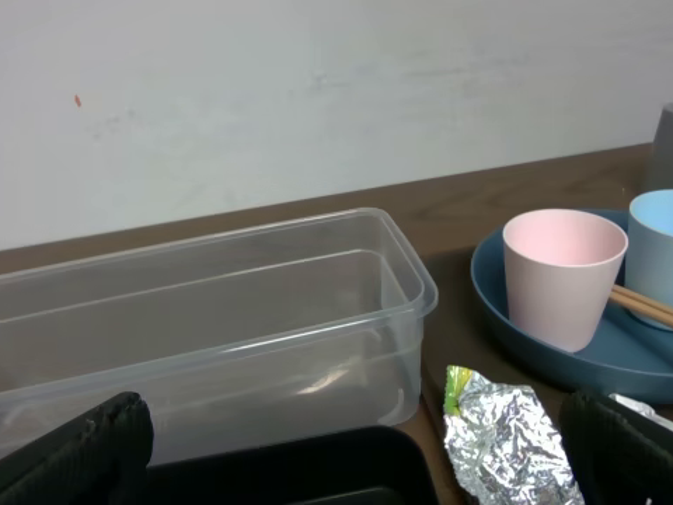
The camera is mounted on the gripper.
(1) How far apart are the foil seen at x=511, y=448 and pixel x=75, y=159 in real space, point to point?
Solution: Approx. 55.2 cm
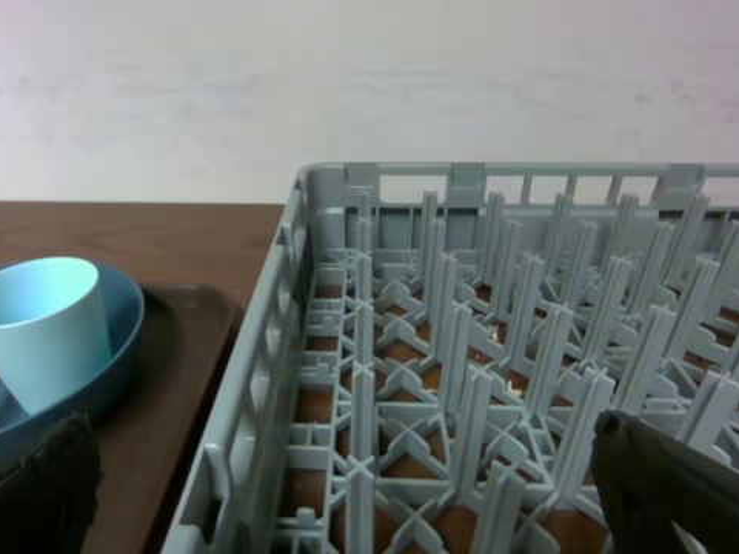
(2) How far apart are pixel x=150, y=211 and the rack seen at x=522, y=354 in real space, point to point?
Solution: Approx. 46.4 cm
